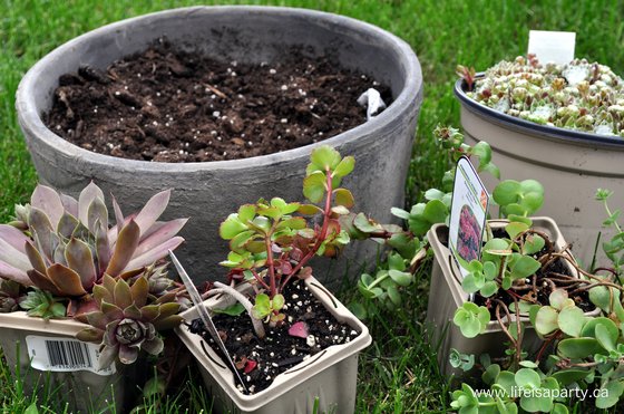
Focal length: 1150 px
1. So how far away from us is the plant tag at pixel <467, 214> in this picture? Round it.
The plant tag at pixel <467, 214> has a depth from the camera of 34 in.
